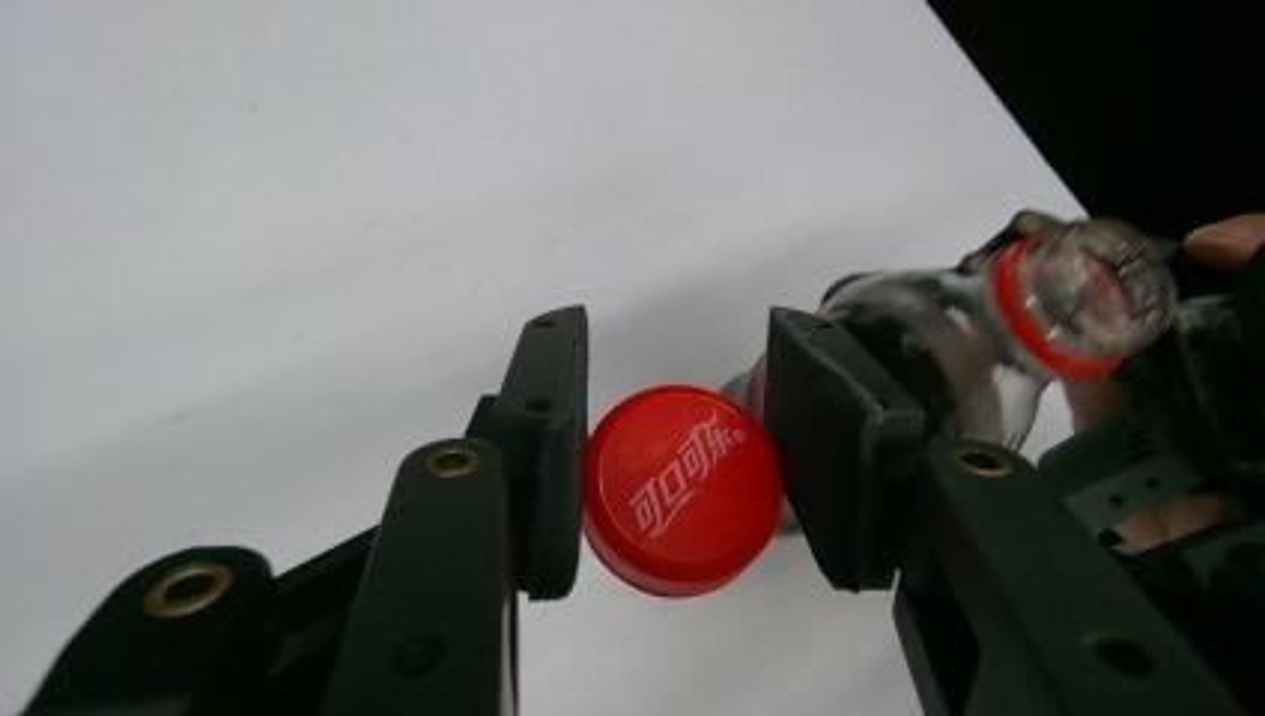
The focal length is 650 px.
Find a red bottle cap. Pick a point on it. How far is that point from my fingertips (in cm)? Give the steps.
Where the fingertips would meet: at (688, 401), depth ≈ 11.4 cm
Red bottle cap: at (681, 487), depth ≈ 9.6 cm
Ahead = object depth − fingertip depth = 9.6 − 11.4 = -1.8 cm
Right of the fingertips ≈ -0.2 cm
Down from the fingertips ≈ 1.2 cm
Distance = √(ahead² + right² + down²) = √((-1.8)² + (-0.2)² + 1.2²) = 2.2 cm
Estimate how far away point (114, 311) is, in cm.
23.2
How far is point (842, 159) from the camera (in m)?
0.396
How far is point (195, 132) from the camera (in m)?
0.264
